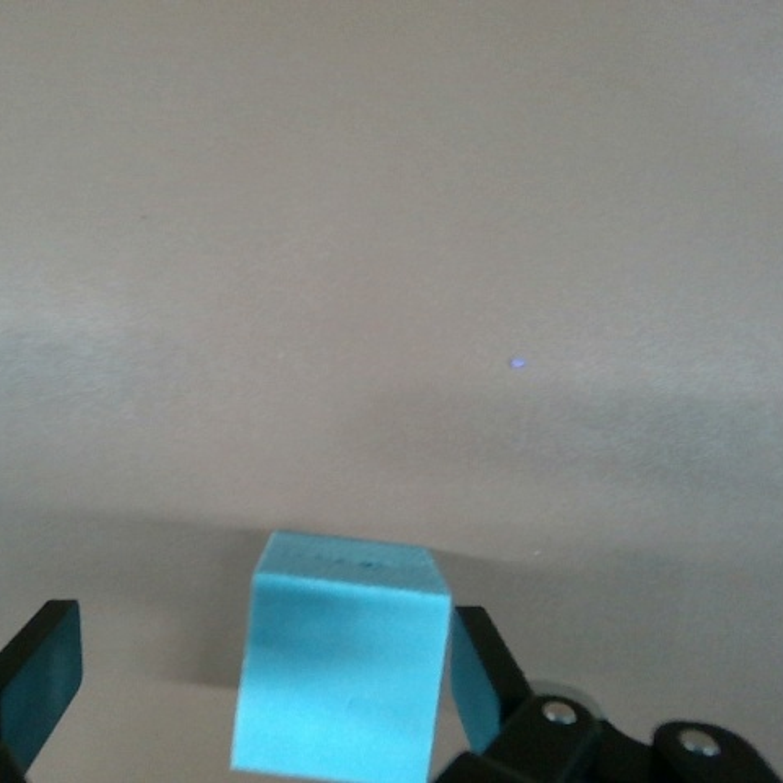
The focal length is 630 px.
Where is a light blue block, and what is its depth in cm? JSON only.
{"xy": [351, 615], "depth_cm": 19.1}
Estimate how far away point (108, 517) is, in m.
0.250
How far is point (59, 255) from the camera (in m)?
0.249
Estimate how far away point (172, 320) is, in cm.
24.7
